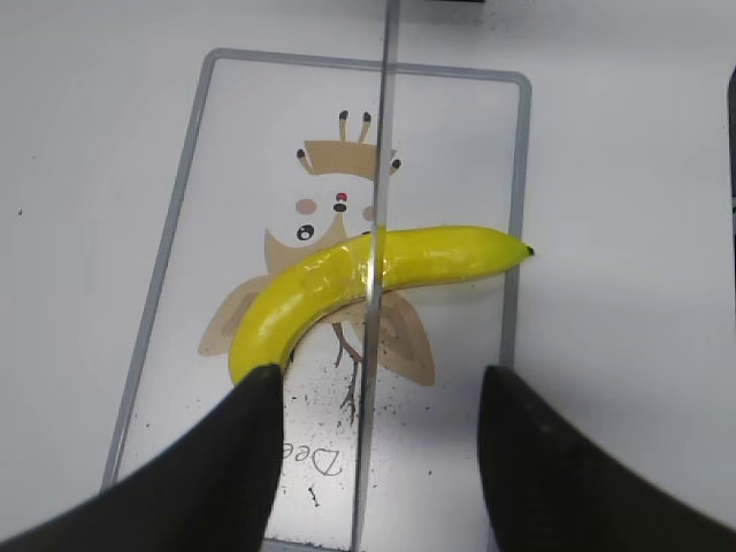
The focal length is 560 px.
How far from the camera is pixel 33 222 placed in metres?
0.37

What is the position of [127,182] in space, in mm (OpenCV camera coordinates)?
(-160, -50, 373)

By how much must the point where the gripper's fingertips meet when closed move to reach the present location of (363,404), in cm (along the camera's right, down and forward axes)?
(-0.6, 5.1, 20.3)

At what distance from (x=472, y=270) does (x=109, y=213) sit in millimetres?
235

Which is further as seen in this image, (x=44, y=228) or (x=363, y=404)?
(x=44, y=228)

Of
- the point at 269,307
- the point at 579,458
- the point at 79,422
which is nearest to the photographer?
the point at 579,458

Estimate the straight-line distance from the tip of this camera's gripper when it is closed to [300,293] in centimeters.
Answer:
19.5

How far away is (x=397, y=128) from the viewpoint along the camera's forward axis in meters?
0.37

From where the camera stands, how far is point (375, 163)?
363mm

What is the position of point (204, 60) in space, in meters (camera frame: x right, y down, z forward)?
(-0.115, -0.136, 0.390)

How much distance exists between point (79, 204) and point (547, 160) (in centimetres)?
30.4

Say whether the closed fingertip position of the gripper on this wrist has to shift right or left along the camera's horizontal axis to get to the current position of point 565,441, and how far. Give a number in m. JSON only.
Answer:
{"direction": "right", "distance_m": 0.028}

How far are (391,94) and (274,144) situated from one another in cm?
8.5

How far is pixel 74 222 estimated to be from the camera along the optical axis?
36.8 cm

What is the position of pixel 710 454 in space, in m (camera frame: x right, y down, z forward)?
(0.186, 0.108, 0.312)

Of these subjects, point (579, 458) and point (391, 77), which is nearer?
point (579, 458)

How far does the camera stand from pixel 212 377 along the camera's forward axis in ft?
1.09

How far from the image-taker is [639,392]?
32.3 cm

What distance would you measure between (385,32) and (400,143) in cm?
8.3

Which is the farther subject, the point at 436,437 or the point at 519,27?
the point at 519,27

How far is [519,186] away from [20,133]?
0.34 metres

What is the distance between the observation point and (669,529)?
6.5 centimetres

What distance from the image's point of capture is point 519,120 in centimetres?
36.8

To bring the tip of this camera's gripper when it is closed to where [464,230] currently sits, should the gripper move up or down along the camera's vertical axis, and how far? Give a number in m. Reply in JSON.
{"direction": "up", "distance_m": 0.048}

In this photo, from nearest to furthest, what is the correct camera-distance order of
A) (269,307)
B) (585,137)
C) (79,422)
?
1. (269,307)
2. (79,422)
3. (585,137)

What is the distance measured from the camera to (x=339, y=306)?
1.062 feet

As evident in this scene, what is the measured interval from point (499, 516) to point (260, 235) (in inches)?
10.75
